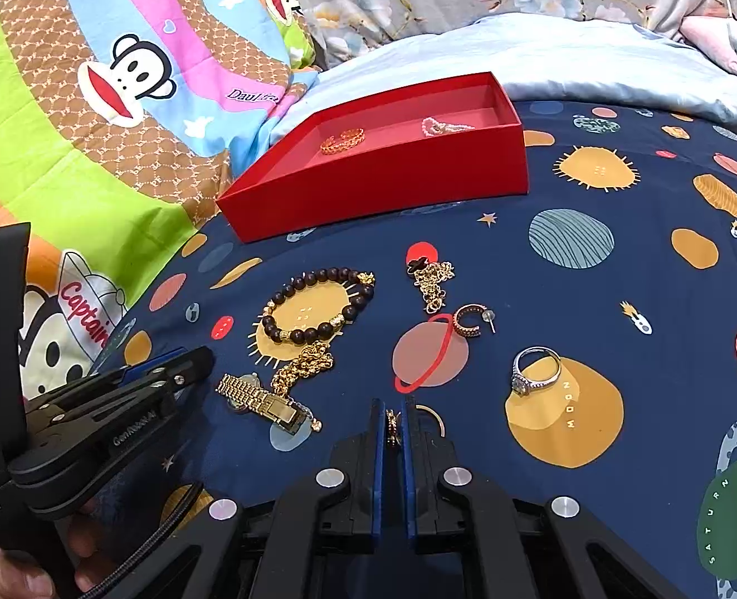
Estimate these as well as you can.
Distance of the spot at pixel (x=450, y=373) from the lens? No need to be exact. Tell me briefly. Approximately 140 mm.
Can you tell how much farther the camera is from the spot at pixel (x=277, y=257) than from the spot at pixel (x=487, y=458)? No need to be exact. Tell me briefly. by 142 mm
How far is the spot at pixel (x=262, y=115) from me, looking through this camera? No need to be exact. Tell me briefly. Close to 512 mm.
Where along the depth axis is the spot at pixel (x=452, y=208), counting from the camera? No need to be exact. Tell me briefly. 219 mm.
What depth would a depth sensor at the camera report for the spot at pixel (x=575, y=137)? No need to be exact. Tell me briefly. 251 mm from the camera.
